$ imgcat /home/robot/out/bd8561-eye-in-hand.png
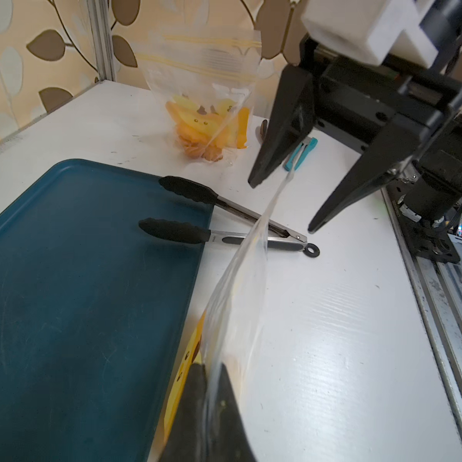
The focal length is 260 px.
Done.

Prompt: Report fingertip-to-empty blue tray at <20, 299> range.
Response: 26.7 cm

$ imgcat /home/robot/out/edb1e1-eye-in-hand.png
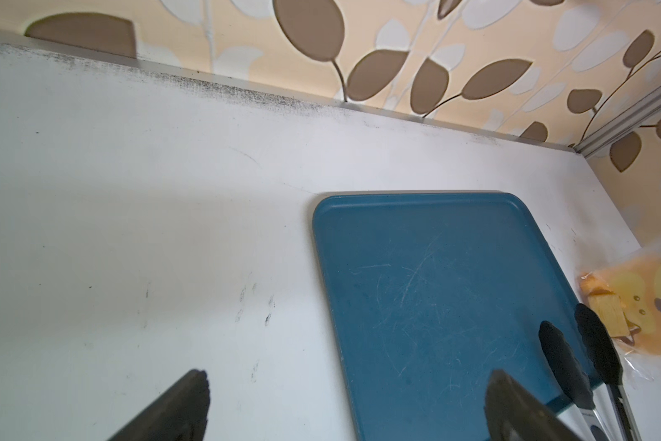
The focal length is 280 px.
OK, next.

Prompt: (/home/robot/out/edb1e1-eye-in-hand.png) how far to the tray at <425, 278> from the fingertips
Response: 24.7 cm

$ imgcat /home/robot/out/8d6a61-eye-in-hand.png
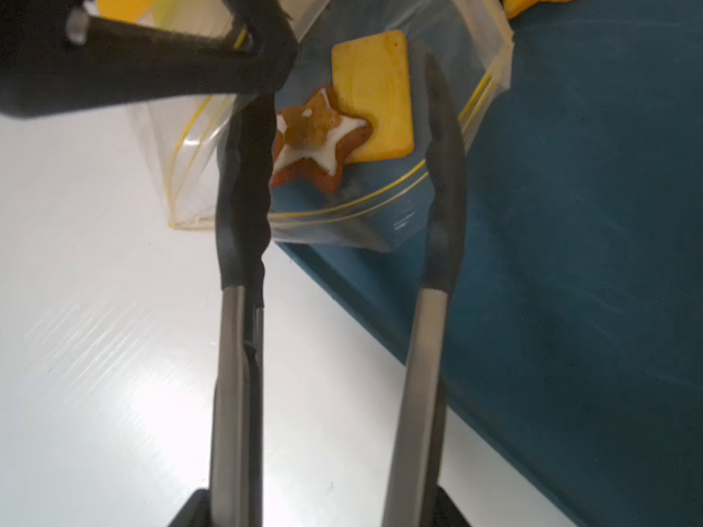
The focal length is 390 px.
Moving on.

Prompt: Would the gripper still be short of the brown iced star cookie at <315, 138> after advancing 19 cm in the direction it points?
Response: No

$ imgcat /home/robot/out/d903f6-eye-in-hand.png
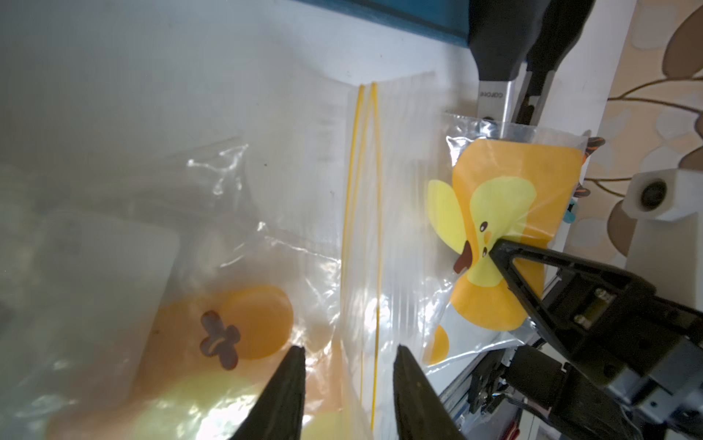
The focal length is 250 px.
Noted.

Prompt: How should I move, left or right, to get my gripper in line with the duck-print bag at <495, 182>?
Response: Right

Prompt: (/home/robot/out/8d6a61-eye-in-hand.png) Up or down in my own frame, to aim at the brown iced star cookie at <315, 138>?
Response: Up

